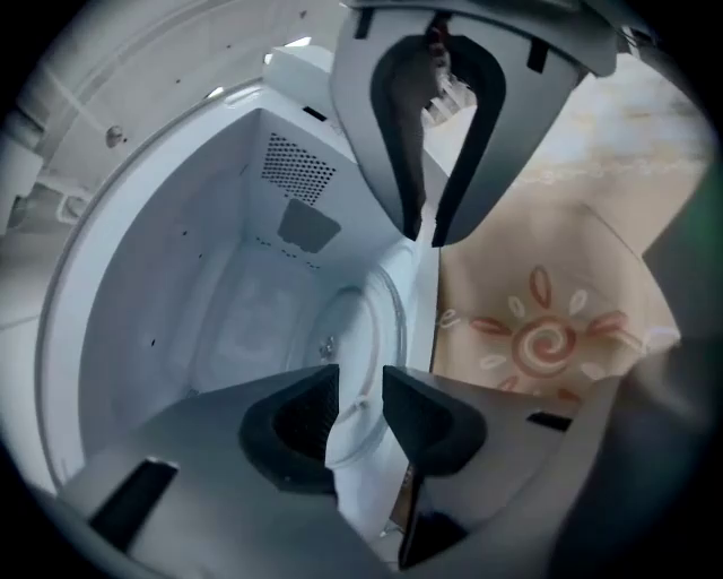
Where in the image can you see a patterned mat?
(542, 340)

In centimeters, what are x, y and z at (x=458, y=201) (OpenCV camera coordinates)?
(4.1, -3.5, 6.2)

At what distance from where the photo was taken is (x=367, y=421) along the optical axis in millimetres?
111

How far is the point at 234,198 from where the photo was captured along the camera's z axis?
0.151m

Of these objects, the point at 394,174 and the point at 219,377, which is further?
the point at 219,377

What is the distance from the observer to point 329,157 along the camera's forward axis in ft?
0.383

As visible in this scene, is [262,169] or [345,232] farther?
[345,232]

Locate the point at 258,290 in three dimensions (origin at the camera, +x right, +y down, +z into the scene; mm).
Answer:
(-191, 8, 287)

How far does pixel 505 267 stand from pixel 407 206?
0.110 m

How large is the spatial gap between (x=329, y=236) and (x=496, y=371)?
223 millimetres

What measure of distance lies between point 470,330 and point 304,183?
0.200 m

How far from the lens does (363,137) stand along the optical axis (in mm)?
60

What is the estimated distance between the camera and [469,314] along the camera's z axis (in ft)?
0.431

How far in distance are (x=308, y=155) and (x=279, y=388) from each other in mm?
161

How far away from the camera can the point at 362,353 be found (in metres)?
0.159

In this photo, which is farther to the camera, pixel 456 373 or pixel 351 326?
pixel 351 326

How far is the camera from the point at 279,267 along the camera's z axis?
1.014 ft

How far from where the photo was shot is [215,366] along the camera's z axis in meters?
0.218
